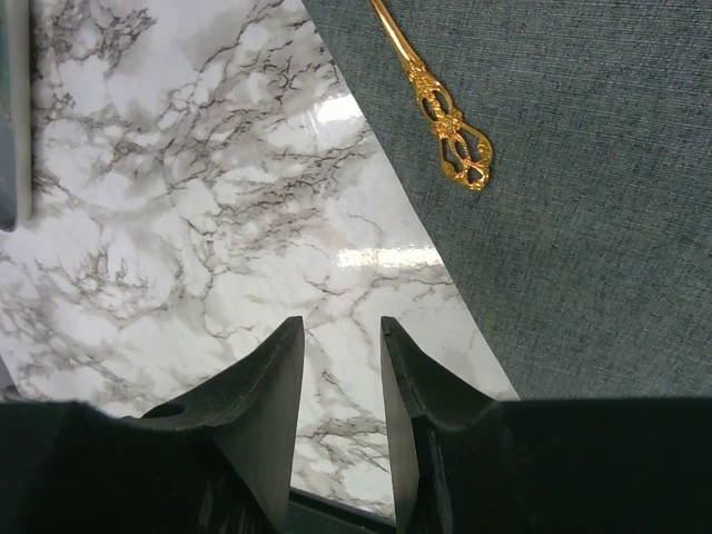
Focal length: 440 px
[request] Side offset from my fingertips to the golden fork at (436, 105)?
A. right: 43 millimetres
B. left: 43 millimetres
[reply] A. right: 43 millimetres
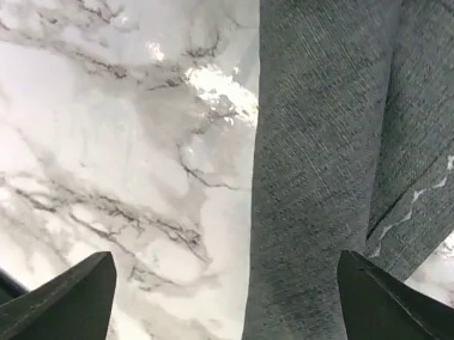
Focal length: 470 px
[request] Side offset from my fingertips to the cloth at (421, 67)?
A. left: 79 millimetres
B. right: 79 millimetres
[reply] B. right: 79 millimetres
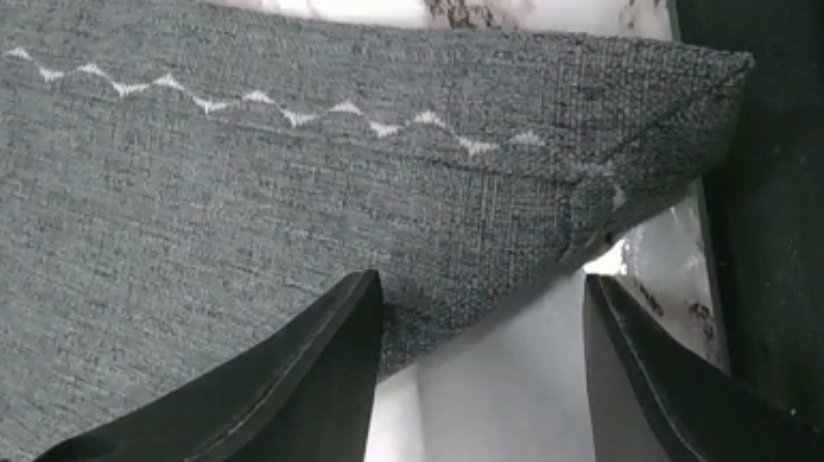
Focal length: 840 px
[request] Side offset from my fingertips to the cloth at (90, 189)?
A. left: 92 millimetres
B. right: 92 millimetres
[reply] A. left: 92 millimetres
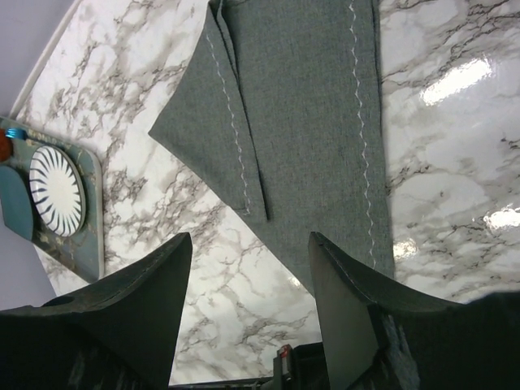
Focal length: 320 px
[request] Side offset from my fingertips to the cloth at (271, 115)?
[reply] right: 20 millimetres
